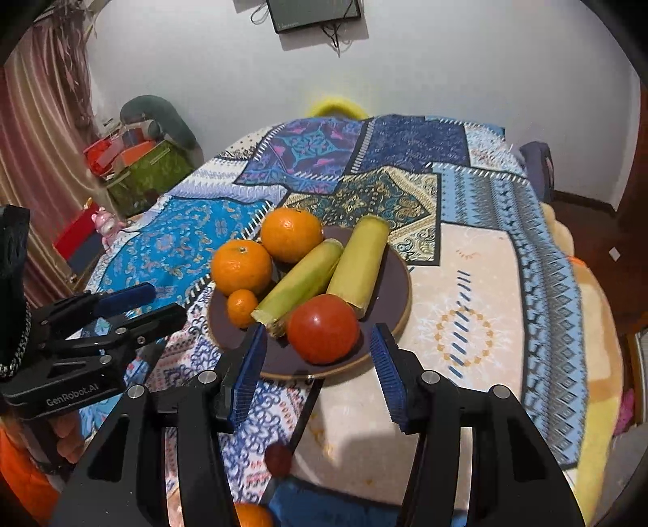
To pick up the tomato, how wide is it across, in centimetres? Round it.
Roughly 5 cm.
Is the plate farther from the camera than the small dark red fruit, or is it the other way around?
The more distant is the plate.
